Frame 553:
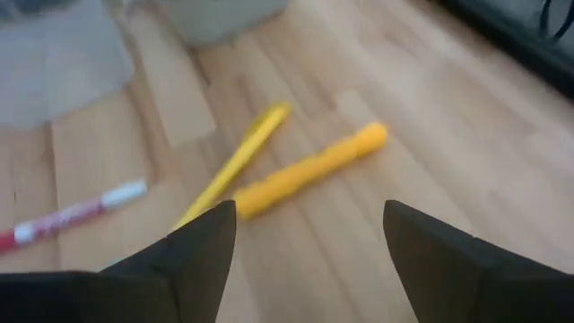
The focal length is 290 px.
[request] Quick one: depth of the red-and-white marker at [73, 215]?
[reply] 20.7 centimetres.
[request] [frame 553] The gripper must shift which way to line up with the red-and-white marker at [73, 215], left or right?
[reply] Left.
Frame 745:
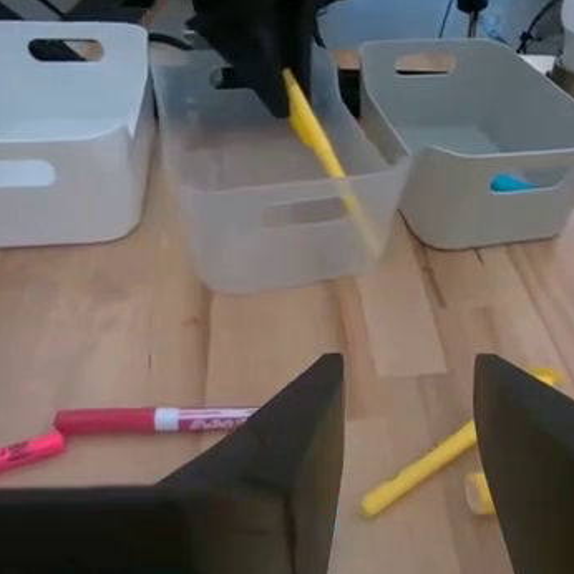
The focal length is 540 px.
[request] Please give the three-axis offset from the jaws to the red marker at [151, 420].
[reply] 11.3 centimetres to the left, 9.7 centimetres down, 12.4 centimetres forward.
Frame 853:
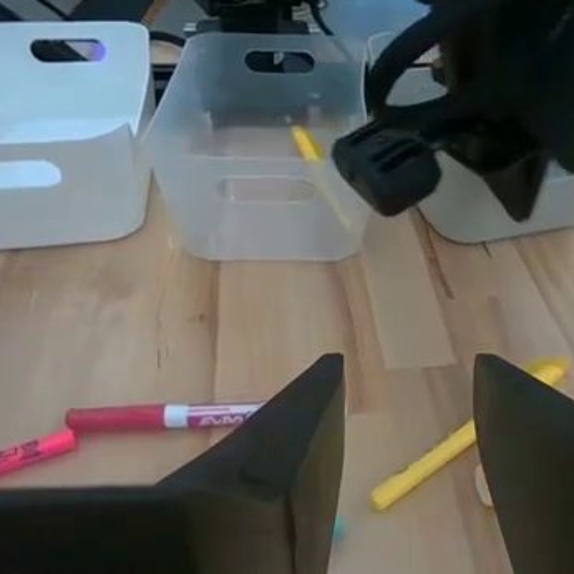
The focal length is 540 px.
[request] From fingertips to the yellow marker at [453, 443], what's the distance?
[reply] 16.7 centimetres.
